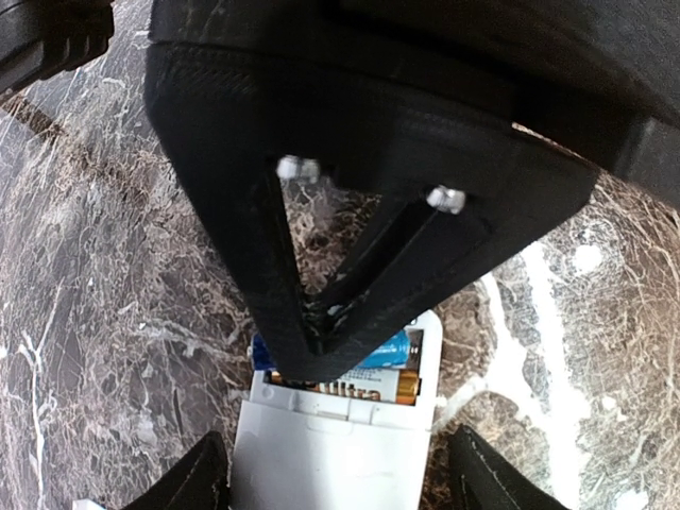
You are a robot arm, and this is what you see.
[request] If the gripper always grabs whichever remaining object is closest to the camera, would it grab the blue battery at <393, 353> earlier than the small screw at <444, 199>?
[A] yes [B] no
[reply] [B]
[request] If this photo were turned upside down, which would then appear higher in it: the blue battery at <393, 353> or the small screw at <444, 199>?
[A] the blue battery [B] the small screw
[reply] [A]
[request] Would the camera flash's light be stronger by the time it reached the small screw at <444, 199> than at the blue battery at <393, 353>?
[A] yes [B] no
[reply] [A]
